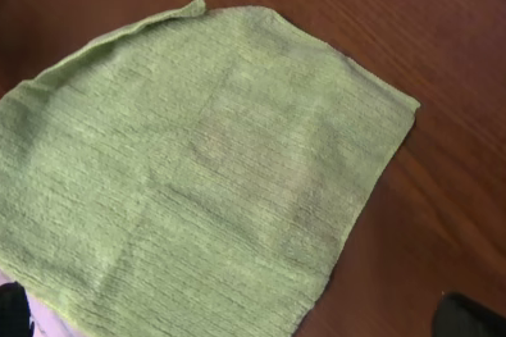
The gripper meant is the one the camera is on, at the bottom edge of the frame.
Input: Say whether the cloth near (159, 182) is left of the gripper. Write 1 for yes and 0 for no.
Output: 1
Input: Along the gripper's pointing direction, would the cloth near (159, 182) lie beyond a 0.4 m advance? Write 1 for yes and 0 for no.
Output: 0
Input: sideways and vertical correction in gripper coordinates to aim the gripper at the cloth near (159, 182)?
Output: left: 0.057 m; down: 0.077 m
